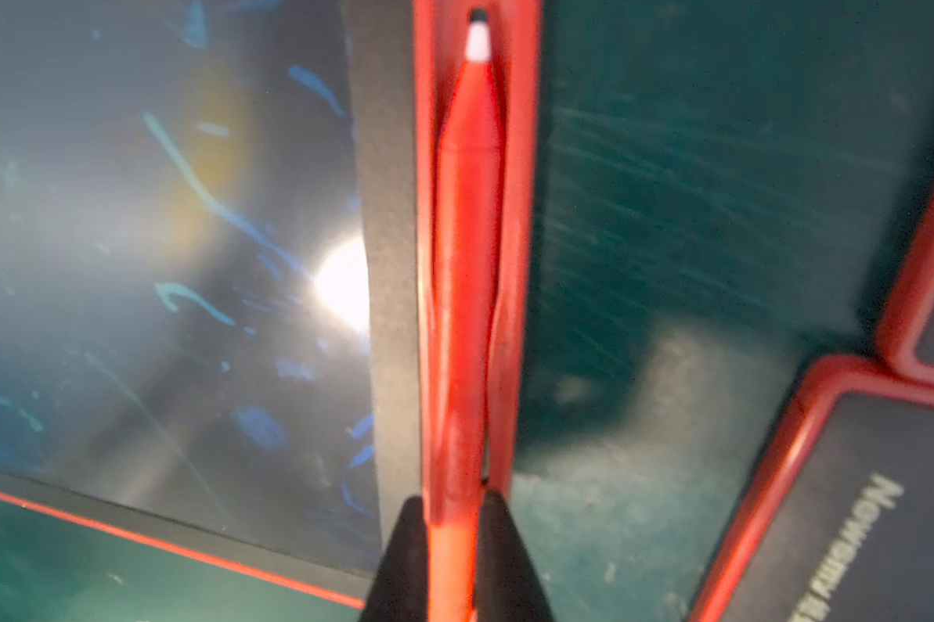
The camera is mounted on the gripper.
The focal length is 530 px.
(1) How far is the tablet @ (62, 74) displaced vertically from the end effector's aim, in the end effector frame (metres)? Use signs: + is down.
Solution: -0.071
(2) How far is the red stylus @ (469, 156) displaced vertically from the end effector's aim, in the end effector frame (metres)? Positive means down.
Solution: -0.065
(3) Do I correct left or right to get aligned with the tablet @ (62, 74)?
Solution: left
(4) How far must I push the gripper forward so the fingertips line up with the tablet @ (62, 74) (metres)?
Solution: 0.028
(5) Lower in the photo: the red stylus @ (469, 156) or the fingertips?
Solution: the fingertips
